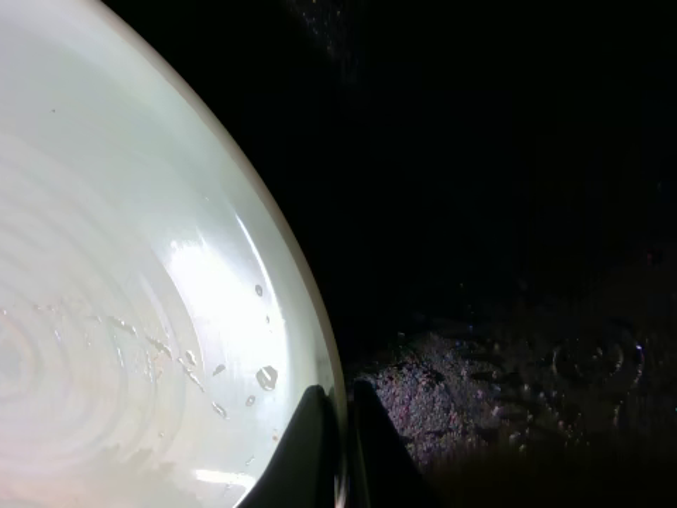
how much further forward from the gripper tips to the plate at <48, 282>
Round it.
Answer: 2 centimetres
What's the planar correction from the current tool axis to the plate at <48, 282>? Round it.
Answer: left 7 centimetres; up 2 centimetres
